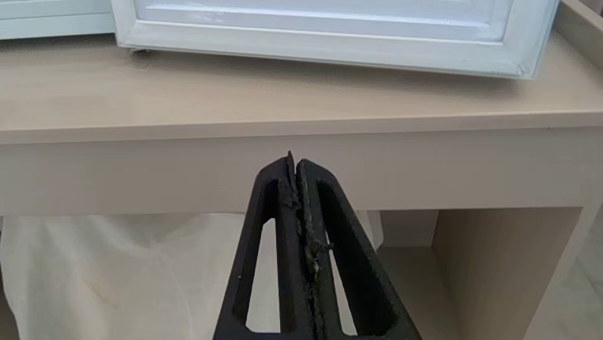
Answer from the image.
* **pixel (593,183) depth estimate (mm):** 483
* **depth at pixel (587,273) (mm):** 1431
* **less depth (pixel (79,196) vs pixel (207,255)):** pixel (79,196)
* **less depth (pixel (407,96) vs pixel (174,296)):** pixel (407,96)
* **spatial distance pixel (79,196) to pixel (407,96) (mm):** 306
